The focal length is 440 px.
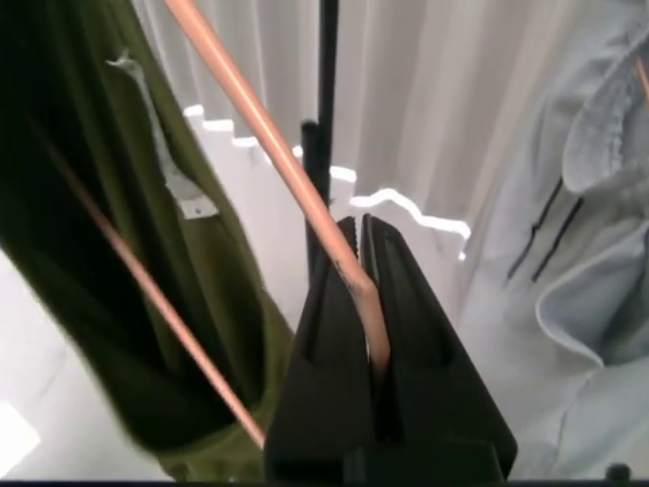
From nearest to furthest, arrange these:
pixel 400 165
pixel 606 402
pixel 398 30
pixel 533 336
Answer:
pixel 606 402
pixel 533 336
pixel 398 30
pixel 400 165

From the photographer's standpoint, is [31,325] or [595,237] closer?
[595,237]

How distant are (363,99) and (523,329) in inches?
37.51

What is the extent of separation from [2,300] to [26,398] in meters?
0.325

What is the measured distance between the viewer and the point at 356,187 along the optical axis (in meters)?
1.500

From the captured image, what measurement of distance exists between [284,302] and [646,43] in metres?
1.053

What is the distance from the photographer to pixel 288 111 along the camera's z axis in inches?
59.28

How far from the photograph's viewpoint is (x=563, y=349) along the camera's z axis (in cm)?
35.6

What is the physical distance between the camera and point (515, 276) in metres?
0.532

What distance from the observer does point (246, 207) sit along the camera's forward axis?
1.487 meters

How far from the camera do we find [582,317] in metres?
0.352

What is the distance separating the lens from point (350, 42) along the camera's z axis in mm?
1183

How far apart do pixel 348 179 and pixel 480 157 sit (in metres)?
0.482

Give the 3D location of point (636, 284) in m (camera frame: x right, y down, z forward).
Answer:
(0.226, 0.030, 0.311)

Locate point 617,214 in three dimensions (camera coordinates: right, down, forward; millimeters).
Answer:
(215, -21, 316)

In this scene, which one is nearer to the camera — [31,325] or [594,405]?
[594,405]

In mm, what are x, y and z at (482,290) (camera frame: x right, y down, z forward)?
(217, 64, 598)

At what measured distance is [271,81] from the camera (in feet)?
4.749

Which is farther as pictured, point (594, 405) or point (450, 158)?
point (450, 158)

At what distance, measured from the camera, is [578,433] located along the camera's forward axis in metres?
0.340

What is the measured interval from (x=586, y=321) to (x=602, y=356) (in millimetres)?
29

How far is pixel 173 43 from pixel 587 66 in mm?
1512

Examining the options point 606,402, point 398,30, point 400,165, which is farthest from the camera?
point 400,165
